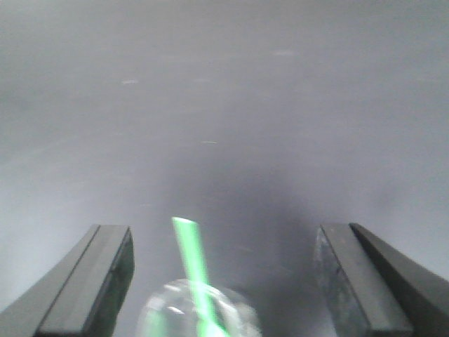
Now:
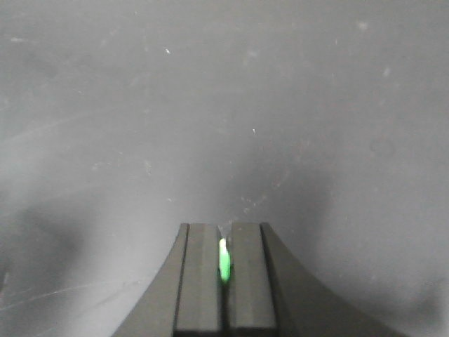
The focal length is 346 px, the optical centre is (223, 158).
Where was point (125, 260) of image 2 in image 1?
hidden
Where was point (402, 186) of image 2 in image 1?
[327, 175]
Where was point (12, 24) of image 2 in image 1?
out of view
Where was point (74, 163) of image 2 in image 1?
[57, 184]
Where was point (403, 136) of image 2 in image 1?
[326, 136]
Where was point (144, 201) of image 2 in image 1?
[123, 210]
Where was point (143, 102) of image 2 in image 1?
[114, 126]
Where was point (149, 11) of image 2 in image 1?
[112, 46]
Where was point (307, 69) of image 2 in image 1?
[249, 88]
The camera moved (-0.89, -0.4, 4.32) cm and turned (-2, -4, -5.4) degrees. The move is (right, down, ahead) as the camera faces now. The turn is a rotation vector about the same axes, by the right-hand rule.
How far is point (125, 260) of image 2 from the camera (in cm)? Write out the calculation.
In image 1: hidden, so can't triangulate
Estimated depth: about 21.1 cm
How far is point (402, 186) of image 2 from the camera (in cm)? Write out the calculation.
In image 1: (327, 175)
Lens distortion: small
Without the rotation = (327, 175) rotated by (2, 4, 5.4) degrees = (352, 174)
Shift in x = 352 - 402 = -50 px
Pixels from centre = 352 - 223 = 129 px
Depth = (focal length * move right - pixels from centre * move ahead) / shift = (346 * (-0.89) - 129 * 4.32) / (-50) = (-307.94 - 557.28) / (-50) = -865.22 / (-50) = 17.3 cm
